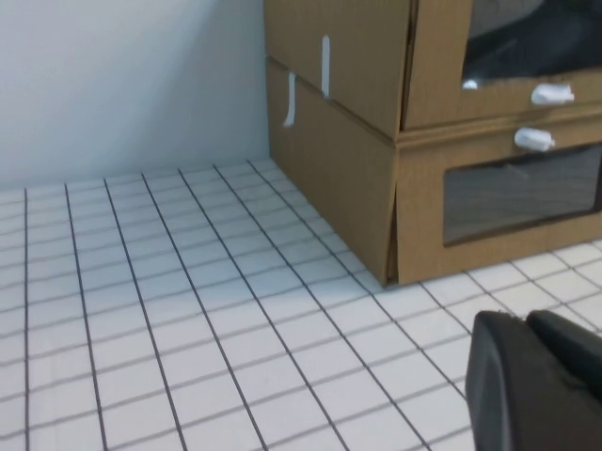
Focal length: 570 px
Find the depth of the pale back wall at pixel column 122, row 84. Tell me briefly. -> It's about 0.684 meters away.
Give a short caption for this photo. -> Brown cabinet on a tiled floor
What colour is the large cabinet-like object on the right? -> Brown
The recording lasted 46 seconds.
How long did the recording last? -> The recording lasted 46 seconds.
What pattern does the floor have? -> The floor has a grid of pale tiles separated by darker lines.
